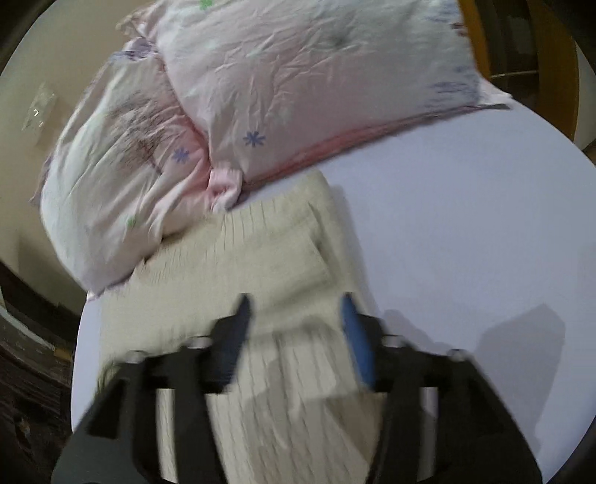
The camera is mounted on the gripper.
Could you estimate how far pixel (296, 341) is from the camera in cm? Around 16.5 centimetres
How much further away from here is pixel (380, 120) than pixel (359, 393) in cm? Around 11.7 centimetres
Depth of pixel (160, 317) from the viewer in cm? Around 24.9 centimetres
